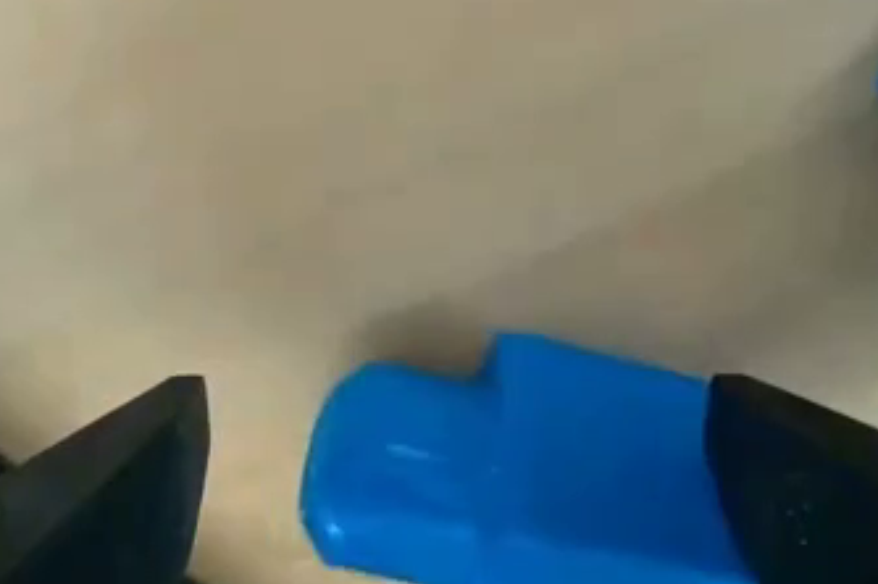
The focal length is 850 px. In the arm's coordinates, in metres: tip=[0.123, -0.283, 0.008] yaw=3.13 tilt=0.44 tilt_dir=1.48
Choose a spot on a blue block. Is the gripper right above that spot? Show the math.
Blue block: at (508, 487)
Going straight down, the gripper lands at: (451, 416)
Offset right in the picture ≈ 0.007 m
Offset up in the picture ≈ 0.002 m
Picture right, in the arm's axes = (cos(yaw), sin(yaw)) = (cos(3.13), sin(3.13)) = (-1.000, 0.012)
Picture up, in the arm's axes = (-sin(yaw), cos(yaw)) = (-0.012, -1.000)
Move = offset right × picture right + offset up × picture up = 0.007 × (-1.000, 0.012) + 0.002 × (-0.012, -1.000) = (-0.007, -0.002) m
Goal = tip + move = (0.123, -0.283) + (-0.007, -0.002) = (0.116, -0.285) m
Distance to move = √((-0.007)² + (-0.002)²) = 0.007 m
Lined up (within 0.02 m)? 0.007 < 0.02, so yes
